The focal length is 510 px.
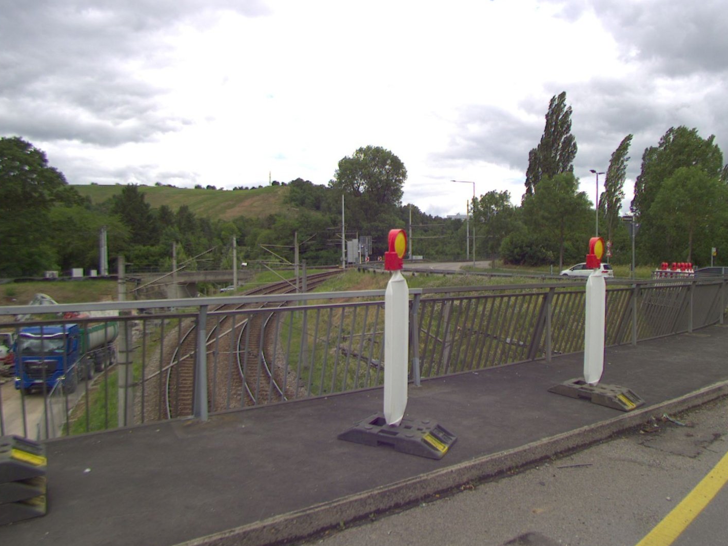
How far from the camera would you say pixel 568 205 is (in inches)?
1852

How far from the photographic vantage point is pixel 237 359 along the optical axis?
30619 mm

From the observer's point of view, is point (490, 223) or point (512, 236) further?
point (512, 236)

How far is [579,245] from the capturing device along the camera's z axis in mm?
63307

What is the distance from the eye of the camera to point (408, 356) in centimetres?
2502

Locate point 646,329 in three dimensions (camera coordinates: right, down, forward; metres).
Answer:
(4.78, 0.92, 8.38)

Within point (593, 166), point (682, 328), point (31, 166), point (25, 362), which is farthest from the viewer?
point (31, 166)

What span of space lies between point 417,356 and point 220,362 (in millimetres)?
12093

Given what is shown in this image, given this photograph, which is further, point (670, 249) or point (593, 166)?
point (670, 249)

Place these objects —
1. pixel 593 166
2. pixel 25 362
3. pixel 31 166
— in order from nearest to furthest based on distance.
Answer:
pixel 25 362 → pixel 593 166 → pixel 31 166

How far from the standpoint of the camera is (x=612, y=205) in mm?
66757

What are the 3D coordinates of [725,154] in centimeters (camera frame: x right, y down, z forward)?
(5369, -1693, 7252)

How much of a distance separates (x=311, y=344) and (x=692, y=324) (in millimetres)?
24650

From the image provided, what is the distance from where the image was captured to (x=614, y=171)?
213ft

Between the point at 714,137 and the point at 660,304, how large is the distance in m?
66.6

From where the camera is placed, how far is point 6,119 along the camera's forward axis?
2.69m

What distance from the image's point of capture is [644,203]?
219 ft

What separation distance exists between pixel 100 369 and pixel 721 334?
118ft

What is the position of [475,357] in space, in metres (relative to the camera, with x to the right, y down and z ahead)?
(4.87, 3.55, 22.00)

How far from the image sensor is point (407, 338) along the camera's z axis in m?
26.7

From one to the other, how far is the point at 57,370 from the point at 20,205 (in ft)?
194

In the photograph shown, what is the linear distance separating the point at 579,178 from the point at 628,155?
23506 mm
